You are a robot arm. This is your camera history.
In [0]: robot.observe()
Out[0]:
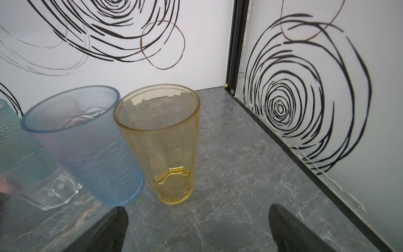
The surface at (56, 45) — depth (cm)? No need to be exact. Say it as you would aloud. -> thirty-five centimetres
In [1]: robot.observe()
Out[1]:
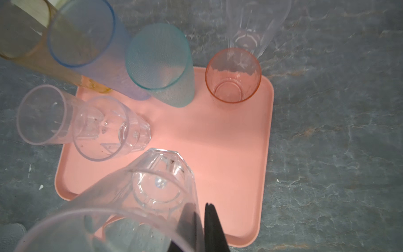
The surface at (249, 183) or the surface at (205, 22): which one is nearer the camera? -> the surface at (249, 183)
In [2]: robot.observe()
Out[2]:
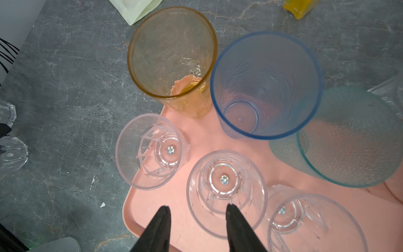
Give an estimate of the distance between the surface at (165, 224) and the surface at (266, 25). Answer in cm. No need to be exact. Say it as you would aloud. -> thirty-three centimetres
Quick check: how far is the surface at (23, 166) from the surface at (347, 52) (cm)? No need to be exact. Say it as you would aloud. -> sixty-four centimetres
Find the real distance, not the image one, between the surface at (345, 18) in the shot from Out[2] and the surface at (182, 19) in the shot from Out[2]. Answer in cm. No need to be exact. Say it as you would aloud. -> thirty centimetres
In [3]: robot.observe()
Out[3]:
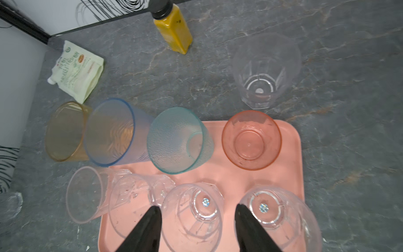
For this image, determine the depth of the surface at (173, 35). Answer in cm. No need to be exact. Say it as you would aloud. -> twenty-nine centimetres
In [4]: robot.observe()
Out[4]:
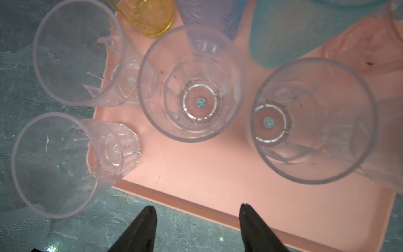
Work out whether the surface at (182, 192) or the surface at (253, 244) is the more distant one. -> the surface at (182, 192)
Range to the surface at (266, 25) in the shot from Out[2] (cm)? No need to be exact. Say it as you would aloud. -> twenty-eight centimetres
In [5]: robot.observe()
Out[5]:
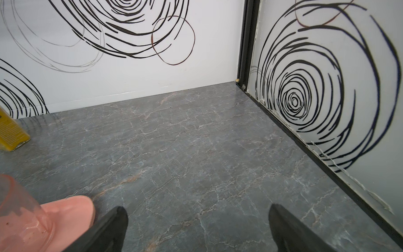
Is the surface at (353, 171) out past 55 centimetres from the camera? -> nope
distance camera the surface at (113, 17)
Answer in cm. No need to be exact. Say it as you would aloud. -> thirty-seven centimetres
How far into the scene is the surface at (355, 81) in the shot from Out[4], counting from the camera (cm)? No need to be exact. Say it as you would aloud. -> eleven centimetres
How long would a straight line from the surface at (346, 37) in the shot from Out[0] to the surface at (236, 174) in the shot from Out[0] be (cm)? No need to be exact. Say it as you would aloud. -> twenty-five centimetres
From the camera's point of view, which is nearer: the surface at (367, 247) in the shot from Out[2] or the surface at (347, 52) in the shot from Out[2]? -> the surface at (367, 247) in the shot from Out[2]
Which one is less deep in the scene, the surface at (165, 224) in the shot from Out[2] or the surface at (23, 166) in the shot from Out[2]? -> the surface at (165, 224) in the shot from Out[2]
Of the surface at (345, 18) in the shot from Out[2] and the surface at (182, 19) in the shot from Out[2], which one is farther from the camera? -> the surface at (345, 18) in the shot from Out[2]
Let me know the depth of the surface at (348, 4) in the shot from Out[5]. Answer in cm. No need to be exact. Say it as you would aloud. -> twenty-two centimetres
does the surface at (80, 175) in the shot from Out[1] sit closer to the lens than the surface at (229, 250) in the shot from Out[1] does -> nope
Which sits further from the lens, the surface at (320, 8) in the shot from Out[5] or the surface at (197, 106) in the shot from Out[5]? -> the surface at (197, 106) in the shot from Out[5]
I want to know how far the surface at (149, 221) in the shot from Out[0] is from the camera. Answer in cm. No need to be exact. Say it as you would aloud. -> nineteen centimetres
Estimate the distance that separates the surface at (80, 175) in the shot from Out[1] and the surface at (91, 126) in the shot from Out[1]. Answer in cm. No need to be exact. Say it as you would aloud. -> thirteen centimetres
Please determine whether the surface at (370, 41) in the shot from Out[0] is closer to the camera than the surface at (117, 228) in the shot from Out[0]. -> nope
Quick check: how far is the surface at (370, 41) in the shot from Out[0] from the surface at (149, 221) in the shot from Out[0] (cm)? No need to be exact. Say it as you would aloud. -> thirty-six centimetres
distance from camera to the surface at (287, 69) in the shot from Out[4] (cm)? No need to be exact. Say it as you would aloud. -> eleven centimetres
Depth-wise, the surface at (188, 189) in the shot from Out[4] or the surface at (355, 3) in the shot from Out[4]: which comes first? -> the surface at (355, 3) in the shot from Out[4]
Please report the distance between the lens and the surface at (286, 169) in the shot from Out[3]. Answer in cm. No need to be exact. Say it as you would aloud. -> twenty-four centimetres
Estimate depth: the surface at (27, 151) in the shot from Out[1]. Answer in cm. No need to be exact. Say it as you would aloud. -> thirty-one centimetres
